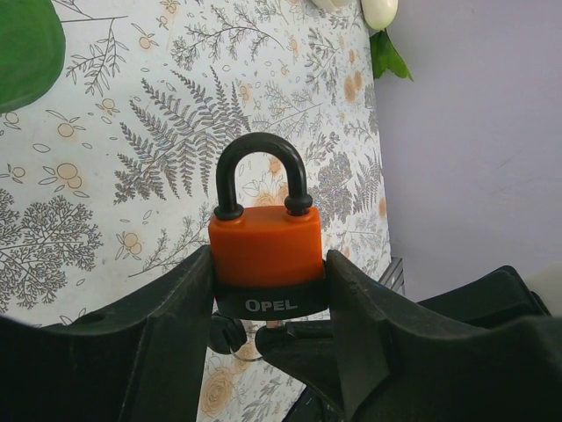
* **viewer distance to the orange padlock at (265, 255) (millimetres):** 123
* **Euclidean the point at (196, 141)–the point at (156, 172) (millimetres):** 48
* **the point at (230, 350) depth (from camera) (millimetres):** 183
* **depth to the point at (196, 141) (millimetres):** 283
* **distance camera to the point at (95, 109) (millimetres):** 215
* **excess range of the point at (147, 73) relative to the point at (65, 305) (millimetres):** 41
* **range to the point at (156, 172) (millimetres):** 252
* **range to the point at (273, 72) (millimetres):** 367
